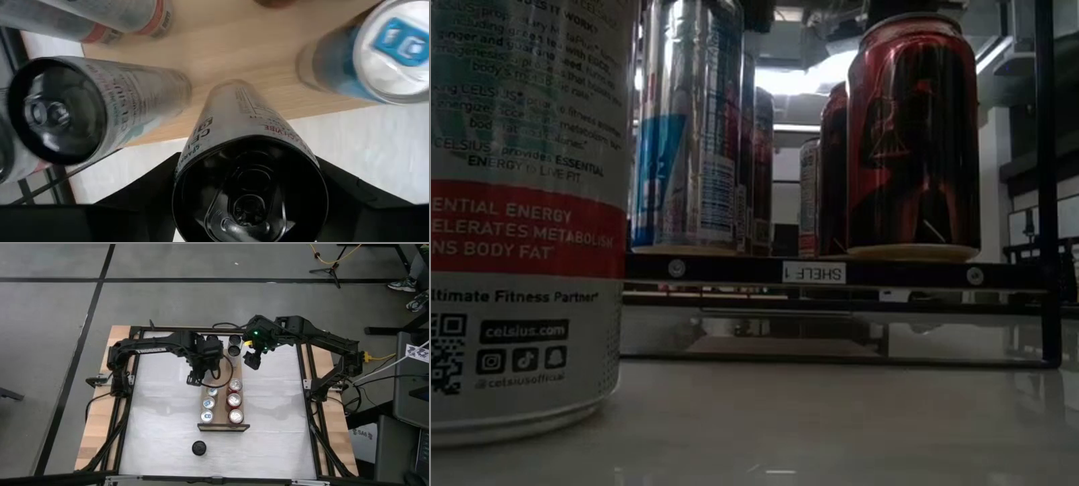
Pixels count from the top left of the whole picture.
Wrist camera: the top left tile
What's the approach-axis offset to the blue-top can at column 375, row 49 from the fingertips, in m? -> 0.014 meters
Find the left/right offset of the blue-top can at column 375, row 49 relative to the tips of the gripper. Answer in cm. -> right 6.8 centimeters
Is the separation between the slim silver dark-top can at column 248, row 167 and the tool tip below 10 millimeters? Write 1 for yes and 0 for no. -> 0
